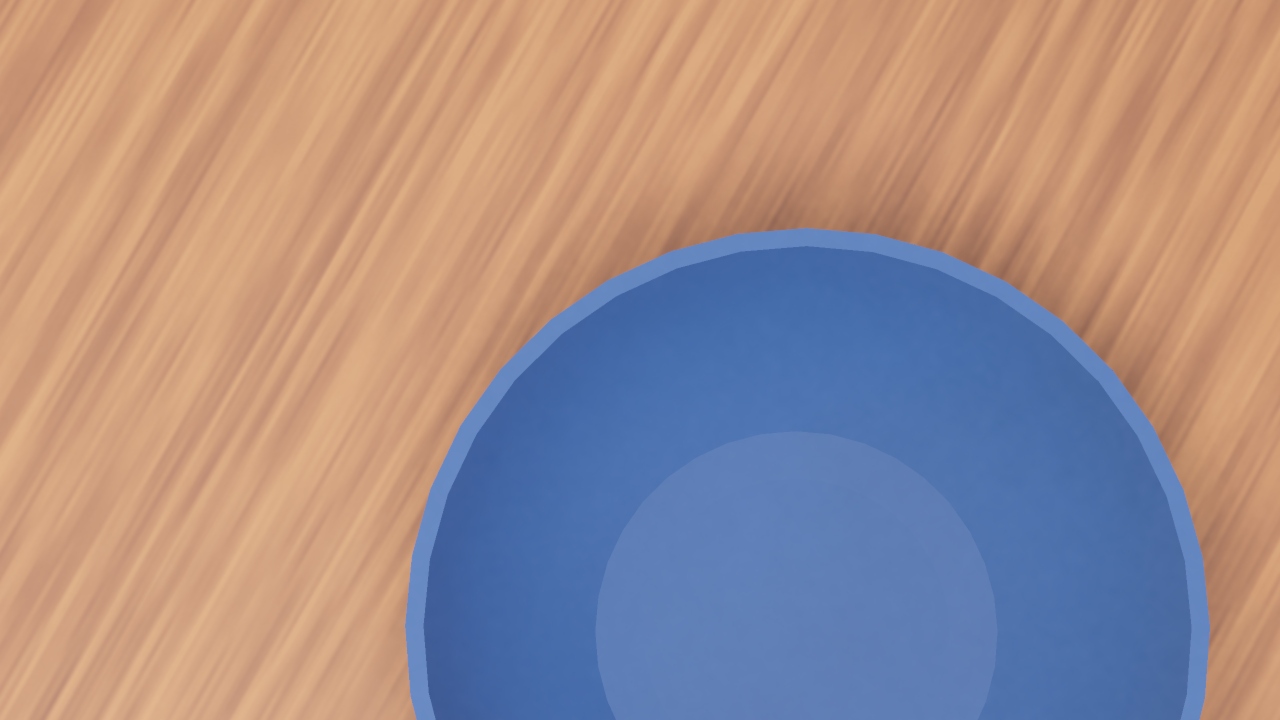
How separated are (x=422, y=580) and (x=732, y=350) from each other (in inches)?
2.74

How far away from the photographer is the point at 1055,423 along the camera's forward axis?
554 mm

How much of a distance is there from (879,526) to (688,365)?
0.045 meters

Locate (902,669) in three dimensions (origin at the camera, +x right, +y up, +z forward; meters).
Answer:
(0.046, -0.054, 0.570)

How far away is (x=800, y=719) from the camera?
22.41 inches

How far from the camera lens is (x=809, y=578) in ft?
1.876

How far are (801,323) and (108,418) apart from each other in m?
0.124

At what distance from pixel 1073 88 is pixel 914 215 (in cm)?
3.7

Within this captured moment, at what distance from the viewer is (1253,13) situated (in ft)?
1.925

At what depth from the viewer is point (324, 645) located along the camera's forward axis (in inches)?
22.61

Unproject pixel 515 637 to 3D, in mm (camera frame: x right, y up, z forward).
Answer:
(-21, -47, 559)

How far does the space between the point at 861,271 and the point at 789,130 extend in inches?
1.83

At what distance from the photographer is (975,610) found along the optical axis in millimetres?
571

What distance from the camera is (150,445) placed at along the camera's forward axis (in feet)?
1.896

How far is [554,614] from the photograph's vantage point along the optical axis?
0.565 meters

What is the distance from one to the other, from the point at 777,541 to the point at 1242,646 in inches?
3.29

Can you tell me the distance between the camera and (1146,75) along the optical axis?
585 millimetres

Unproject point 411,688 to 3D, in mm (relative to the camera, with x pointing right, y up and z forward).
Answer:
(-37, -53, 533)
